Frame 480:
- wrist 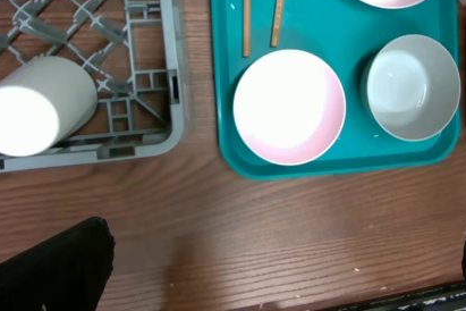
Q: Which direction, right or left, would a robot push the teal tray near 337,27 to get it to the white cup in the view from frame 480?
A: left
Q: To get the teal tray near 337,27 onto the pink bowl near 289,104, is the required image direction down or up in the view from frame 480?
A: down
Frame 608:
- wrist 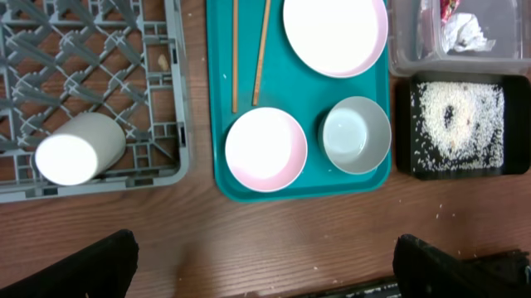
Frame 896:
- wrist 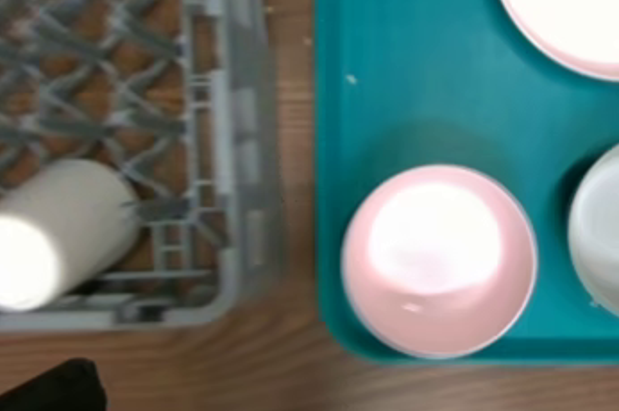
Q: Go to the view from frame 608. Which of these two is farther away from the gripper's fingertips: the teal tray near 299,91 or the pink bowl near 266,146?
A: the teal tray
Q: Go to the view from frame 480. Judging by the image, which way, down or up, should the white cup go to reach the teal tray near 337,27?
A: up
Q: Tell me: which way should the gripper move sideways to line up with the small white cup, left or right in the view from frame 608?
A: left
